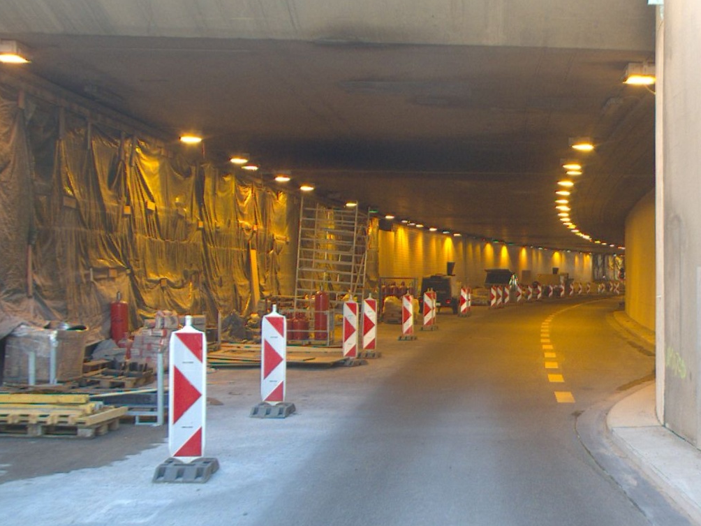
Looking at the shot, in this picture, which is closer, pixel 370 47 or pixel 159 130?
pixel 370 47

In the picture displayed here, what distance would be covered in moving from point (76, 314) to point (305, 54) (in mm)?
6441

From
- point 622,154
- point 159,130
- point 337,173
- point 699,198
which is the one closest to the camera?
point 699,198

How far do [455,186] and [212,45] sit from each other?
2216 centimetres

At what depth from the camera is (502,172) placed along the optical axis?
103 feet

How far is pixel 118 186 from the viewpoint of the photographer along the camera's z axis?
71.2 ft

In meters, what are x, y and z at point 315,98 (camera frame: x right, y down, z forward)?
(-0.57, -2.62, 19.10)

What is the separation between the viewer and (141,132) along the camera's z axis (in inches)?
899

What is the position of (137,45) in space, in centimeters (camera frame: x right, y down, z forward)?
(-277, -271, 1521)

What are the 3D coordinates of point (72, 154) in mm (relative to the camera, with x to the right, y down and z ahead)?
(-4648, -1734, 19606)

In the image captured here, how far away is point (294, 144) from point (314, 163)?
13.5 feet

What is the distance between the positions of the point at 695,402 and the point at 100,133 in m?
13.3

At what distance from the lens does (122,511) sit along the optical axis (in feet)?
26.5

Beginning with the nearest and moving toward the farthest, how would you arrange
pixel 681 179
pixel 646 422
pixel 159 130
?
pixel 681 179, pixel 646 422, pixel 159 130

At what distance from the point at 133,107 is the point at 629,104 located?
28.7 feet

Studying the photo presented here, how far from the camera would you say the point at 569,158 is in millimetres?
26801

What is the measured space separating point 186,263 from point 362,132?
5.61 m

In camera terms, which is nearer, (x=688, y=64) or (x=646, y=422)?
(x=688, y=64)

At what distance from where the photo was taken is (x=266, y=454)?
10.8 m

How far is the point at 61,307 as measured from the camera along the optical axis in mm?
18522

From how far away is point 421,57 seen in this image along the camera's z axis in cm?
1536

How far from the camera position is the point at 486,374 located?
65.4 ft

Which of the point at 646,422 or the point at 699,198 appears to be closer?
the point at 699,198
